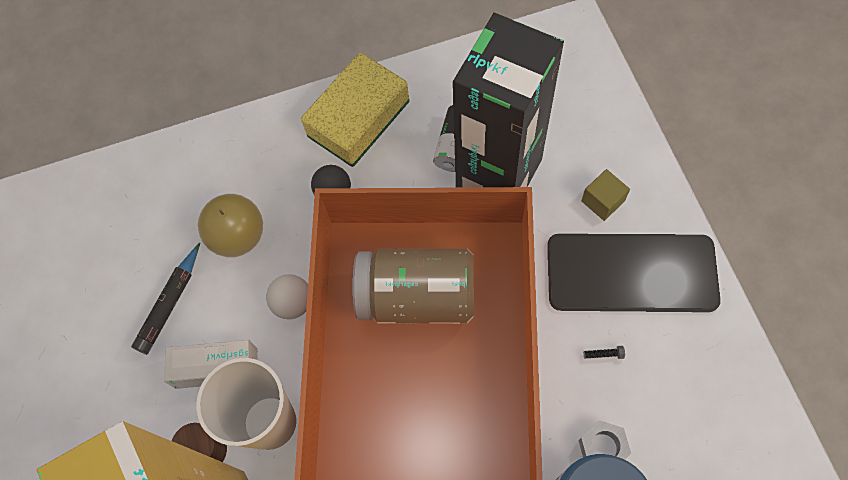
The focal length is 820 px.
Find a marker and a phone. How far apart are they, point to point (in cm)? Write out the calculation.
Marker: at (165, 304), depth ≈ 78.7 cm
Phone: at (633, 272), depth ≈ 78.4 cm
Difference across the image ≈ 45.0 cm
Depth difference = 78.7 − 78.4 = 0.3 cm
Total distance = √(difference across the image² + depth difference²) = √(45.0² + 0.3²) = 45.0 cm
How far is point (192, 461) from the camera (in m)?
0.583
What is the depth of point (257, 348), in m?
0.783
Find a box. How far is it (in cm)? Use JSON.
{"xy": [201, 360], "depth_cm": 74.7}
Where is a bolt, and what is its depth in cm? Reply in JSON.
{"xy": [605, 353], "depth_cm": 75.6}
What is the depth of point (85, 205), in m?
0.848
